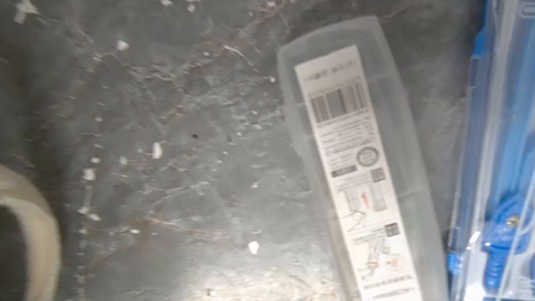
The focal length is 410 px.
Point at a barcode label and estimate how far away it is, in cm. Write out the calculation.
Pixel: (346, 100)
Edges: (312, 110), (365, 93)
Apparent span = √((365 - 312)² + (110 - 93)²) = 56 px
True span ≈ 2.3 cm
Depth = focal length × true span / apparent span = 410 × 2.3 / 56 = 16.8 cm
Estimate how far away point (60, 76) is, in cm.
18.4
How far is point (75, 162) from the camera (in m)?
0.193
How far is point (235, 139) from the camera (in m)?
0.182
